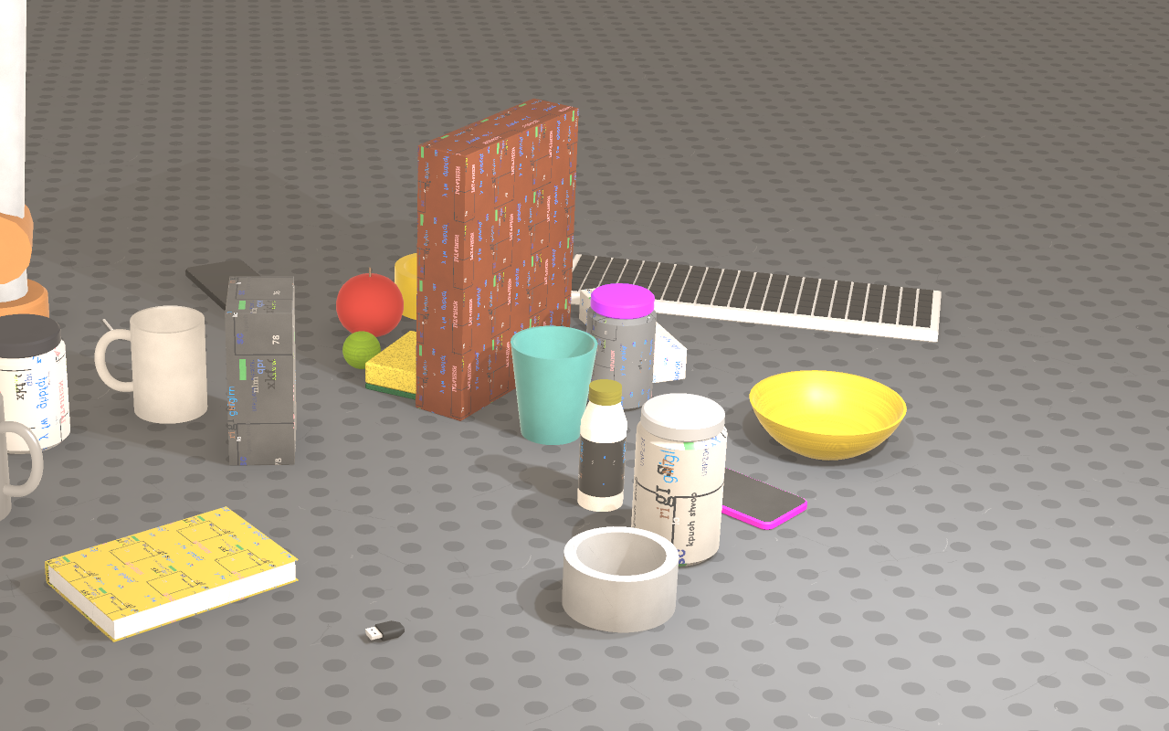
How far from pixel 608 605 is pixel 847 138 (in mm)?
1450

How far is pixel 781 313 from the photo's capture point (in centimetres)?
238.4

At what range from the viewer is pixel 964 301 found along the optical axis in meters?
2.479

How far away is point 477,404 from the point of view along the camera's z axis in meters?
2.142

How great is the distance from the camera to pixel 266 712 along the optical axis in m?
1.628

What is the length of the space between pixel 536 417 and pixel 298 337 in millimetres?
362

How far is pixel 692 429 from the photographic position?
5.941ft

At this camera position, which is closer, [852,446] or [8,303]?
[852,446]

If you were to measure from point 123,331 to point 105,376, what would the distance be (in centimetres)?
5.1

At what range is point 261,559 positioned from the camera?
1.805 metres

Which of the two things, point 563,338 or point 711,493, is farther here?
point 563,338

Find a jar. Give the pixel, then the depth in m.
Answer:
(624,339), 2.120 m

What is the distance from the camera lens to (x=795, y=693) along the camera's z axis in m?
1.684

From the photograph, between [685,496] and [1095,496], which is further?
[1095,496]

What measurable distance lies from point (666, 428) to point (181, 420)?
54.5cm

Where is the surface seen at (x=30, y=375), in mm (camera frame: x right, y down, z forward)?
(-517, 9, 1982)

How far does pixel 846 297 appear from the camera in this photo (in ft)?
7.975

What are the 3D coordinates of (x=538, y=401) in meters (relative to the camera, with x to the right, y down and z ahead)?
(-0.045, 0.035, 2.058)
